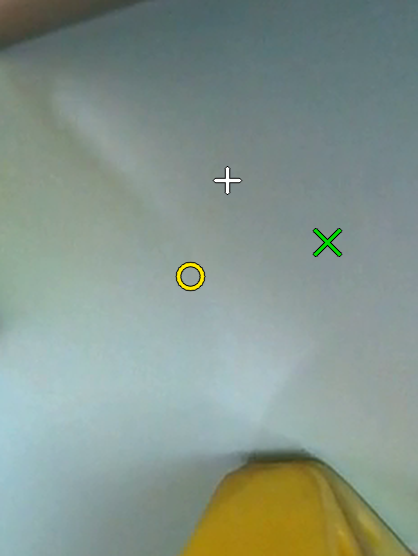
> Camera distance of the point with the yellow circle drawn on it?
approx. 3.1 in
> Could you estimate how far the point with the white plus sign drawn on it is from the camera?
approx. 2.7 in
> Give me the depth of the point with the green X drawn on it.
approx. 2.8 in
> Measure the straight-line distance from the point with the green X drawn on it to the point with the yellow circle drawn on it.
approx. 0.6 in
